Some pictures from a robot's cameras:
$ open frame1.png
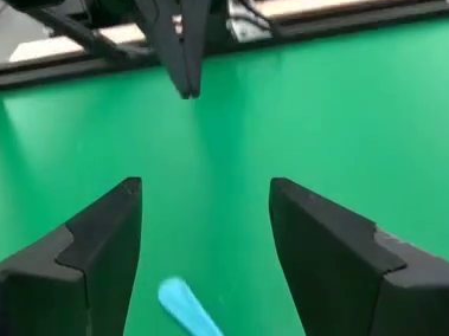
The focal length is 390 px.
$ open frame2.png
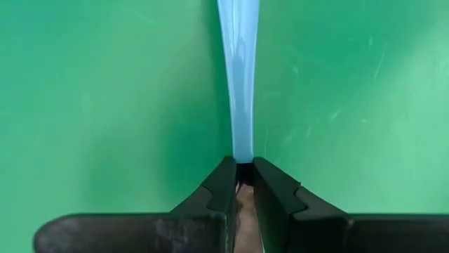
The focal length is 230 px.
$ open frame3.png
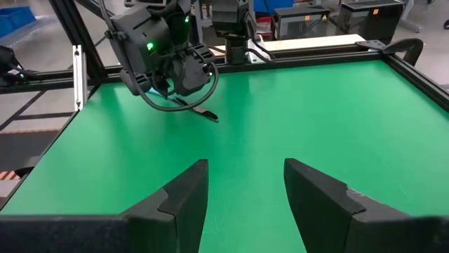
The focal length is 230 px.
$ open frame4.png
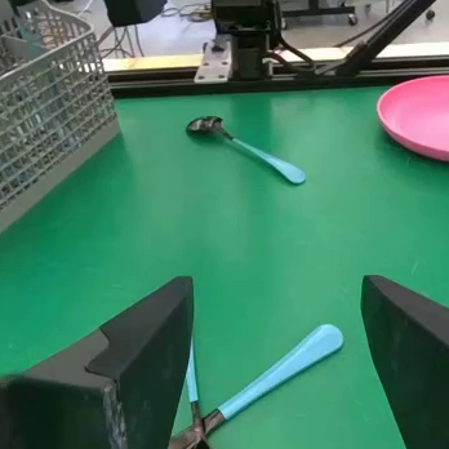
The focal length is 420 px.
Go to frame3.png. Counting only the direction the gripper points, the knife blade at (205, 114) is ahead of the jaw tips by 33.4 cm.
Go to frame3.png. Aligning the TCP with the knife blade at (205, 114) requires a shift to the left.
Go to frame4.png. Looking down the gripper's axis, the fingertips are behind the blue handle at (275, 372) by 13.2 cm.
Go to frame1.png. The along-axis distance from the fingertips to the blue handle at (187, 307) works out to 10.6 cm.
